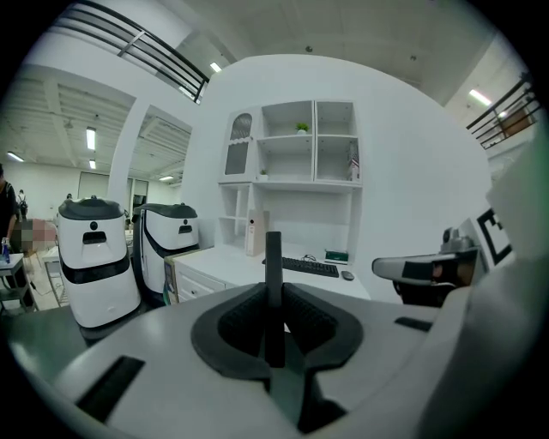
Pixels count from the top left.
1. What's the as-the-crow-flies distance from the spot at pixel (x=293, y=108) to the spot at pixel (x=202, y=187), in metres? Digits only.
1.353
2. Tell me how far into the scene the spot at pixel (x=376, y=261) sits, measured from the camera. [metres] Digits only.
0.143
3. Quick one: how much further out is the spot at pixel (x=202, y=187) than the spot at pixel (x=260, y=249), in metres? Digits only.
0.565
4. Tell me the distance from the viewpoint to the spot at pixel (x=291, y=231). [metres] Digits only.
1.062
